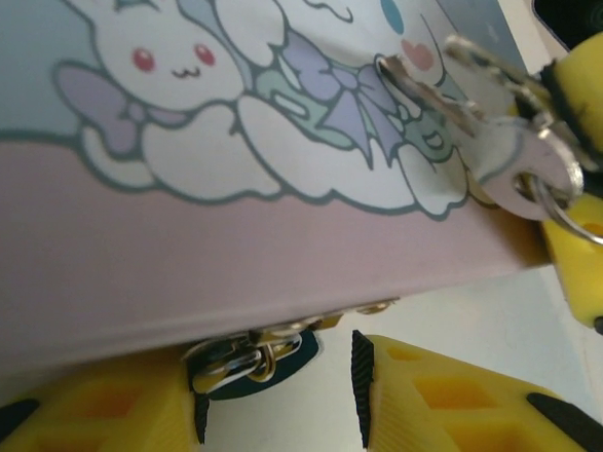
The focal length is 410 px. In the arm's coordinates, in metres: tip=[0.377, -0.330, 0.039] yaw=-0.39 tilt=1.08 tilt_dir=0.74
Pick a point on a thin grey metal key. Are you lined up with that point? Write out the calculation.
Thin grey metal key: pixel (459, 113)
Where the gripper would land if lowered vertically: (231, 363)
Error right in the picture ≈ -0.012 m (measured in the arm's xy plane; from this camera angle, the point appears right of the landing spot)
Error up in the picture ≈ 0.026 m
Picture right, in the arm's axes = (cos(yaw), sin(yaw)) = (cos(-0.39), sin(-0.39)) = (0.925, -0.380)
Picture up, in the arm's axes = (-sin(yaw), cos(yaw)) = (0.380, 0.925)
Move = error right × picture right + error up × picture up = -0.012 × (0.925, -0.380) + 0.026 × (0.380, 0.925) = (-0.001, 0.029) m
New position = tip + move = (0.377, -0.330) + (-0.001, 0.029) = (0.376, -0.301) m
Distance to move = √((-0.001)² + 0.029²) = 0.029 m
Lined up (within 0.02 m)? 0.029 ≥ 0.02, so no
